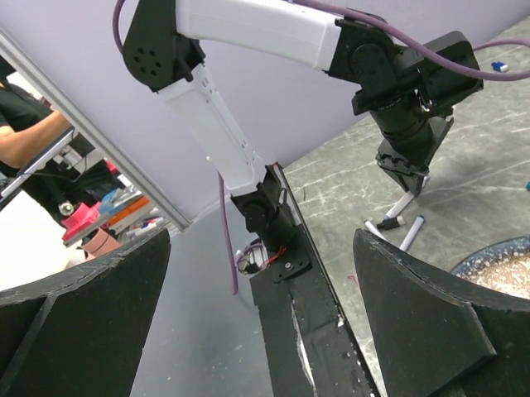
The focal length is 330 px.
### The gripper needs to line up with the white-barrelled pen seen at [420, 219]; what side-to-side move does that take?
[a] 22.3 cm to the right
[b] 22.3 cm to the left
a

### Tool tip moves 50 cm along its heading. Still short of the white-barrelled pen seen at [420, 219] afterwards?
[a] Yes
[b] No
b

